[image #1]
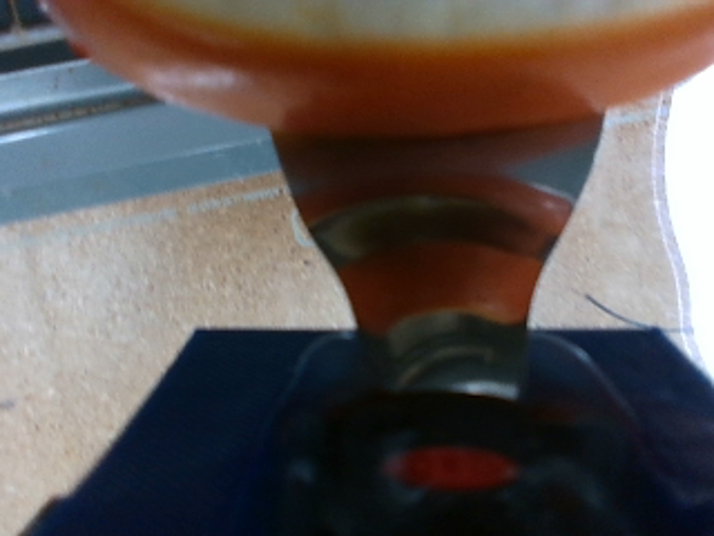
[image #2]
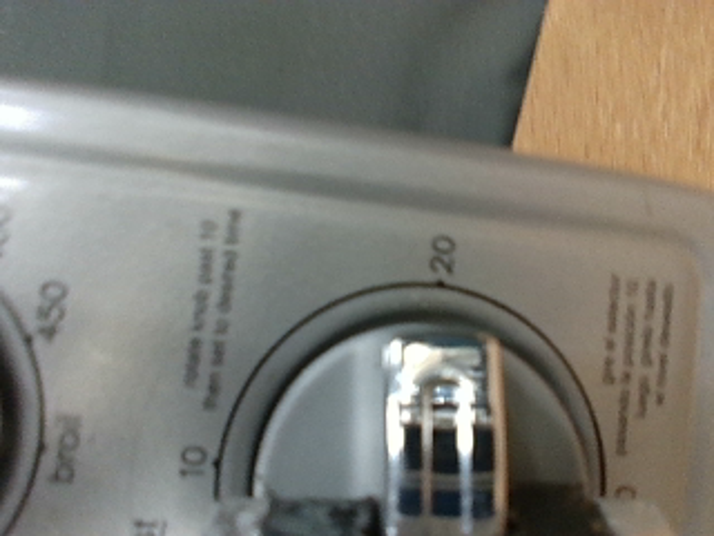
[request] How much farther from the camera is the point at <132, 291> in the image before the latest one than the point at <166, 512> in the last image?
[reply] 0.172 metres
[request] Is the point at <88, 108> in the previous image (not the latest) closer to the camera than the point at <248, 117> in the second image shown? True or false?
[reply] false
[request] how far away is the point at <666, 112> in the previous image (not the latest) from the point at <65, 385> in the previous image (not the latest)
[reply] 0.240 metres
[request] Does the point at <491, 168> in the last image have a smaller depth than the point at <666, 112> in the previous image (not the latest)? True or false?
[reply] true
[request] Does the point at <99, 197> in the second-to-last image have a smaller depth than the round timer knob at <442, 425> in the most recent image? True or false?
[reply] false
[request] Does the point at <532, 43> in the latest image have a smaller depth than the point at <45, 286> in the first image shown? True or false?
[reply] false
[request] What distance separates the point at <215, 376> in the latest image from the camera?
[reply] 0.072 metres
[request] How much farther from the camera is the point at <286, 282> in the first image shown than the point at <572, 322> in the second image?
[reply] 0.170 metres
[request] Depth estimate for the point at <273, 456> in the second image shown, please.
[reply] 0.072 metres
